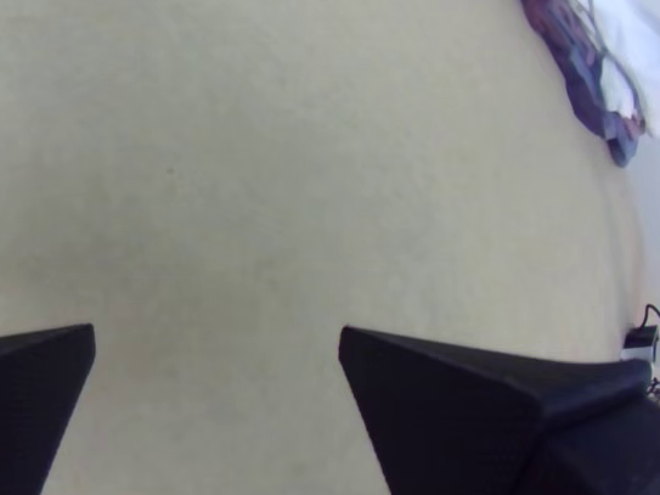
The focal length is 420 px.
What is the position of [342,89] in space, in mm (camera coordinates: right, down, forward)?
(11, -96, 246)

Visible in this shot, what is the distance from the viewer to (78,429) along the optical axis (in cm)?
13.8

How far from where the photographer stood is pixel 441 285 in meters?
0.268

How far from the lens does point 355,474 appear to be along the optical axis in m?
0.213

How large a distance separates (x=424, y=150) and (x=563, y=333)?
0.829ft

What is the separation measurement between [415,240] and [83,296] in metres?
0.190

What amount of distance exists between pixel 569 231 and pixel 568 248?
21 millimetres

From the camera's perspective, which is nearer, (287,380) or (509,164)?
(287,380)

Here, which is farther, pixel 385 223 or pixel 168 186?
pixel 385 223

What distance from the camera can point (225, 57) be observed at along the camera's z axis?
0.203m

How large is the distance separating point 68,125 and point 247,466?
7.04 inches

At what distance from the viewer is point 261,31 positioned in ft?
0.721

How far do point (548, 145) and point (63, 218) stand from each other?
462 mm

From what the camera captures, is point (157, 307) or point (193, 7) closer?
point (157, 307)

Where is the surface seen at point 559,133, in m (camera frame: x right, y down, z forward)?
(0.293, -0.131, 0.450)

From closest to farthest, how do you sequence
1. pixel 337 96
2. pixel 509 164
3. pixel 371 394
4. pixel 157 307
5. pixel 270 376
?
pixel 371 394 → pixel 157 307 → pixel 270 376 → pixel 337 96 → pixel 509 164

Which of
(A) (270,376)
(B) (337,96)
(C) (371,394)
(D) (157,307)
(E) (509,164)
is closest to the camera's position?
(C) (371,394)

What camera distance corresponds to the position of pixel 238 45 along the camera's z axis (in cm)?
20.9

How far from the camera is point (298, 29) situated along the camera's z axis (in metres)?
0.236

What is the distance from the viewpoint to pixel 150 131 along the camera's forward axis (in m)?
0.174

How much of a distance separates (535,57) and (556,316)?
322mm

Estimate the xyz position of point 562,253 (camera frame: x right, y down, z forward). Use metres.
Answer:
(0.248, 0.009, 0.393)

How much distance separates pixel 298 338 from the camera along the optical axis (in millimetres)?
202
